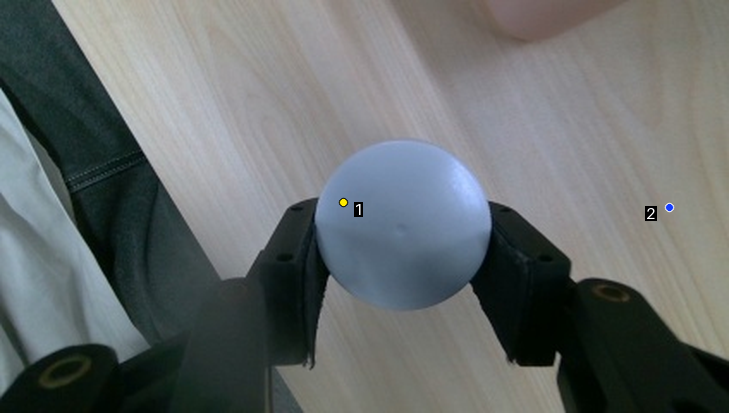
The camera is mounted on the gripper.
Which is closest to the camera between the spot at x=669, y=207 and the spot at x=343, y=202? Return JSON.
{"value": "spot at x=343, y=202"}

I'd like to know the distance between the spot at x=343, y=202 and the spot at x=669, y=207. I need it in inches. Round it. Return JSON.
{"value_in": 7}

